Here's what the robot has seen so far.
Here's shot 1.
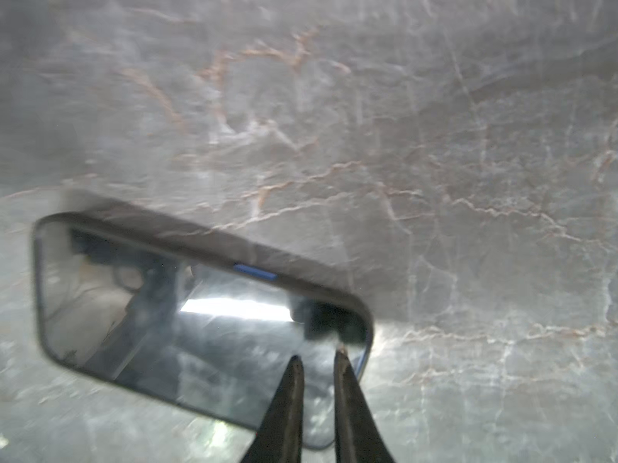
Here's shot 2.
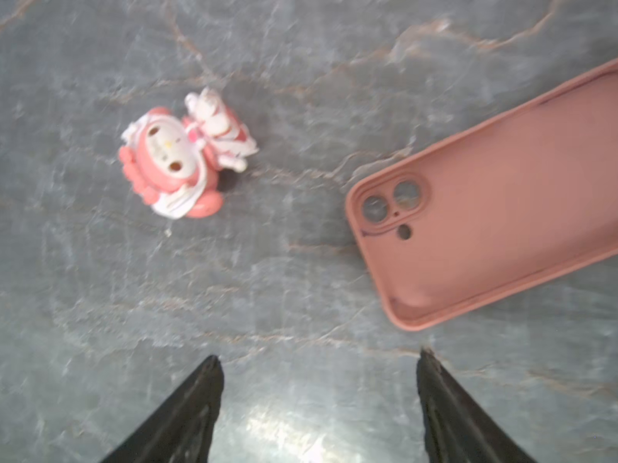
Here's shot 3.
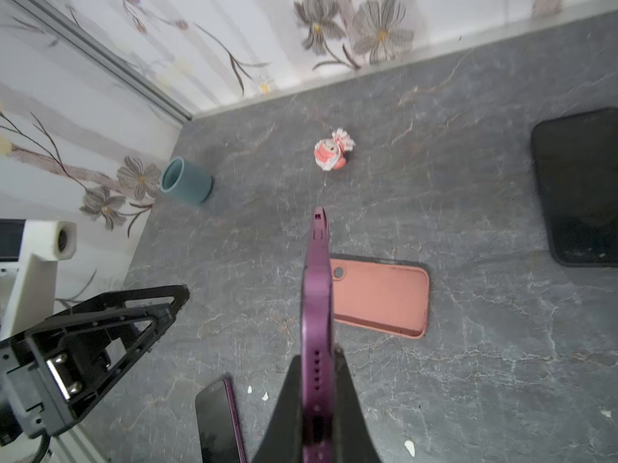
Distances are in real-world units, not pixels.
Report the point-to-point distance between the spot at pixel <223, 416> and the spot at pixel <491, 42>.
617 mm
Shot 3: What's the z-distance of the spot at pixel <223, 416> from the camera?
385 mm
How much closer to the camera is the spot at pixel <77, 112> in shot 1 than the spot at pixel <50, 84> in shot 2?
72 mm
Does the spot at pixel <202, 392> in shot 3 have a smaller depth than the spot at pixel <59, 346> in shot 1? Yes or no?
No
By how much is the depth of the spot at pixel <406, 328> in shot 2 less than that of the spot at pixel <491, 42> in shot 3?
217 mm
